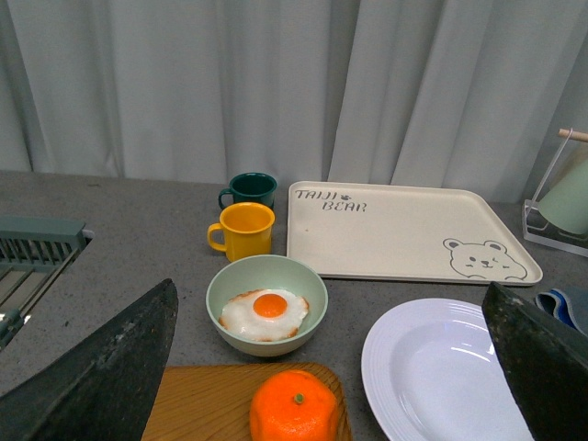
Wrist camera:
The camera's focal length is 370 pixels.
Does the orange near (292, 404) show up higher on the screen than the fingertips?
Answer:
No.
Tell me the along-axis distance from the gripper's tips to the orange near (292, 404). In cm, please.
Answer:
10.0 cm forward.
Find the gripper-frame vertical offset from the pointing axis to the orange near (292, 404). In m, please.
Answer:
Go 0.199 m down.
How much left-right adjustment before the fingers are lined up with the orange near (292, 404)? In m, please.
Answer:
Should be 0.011 m left.
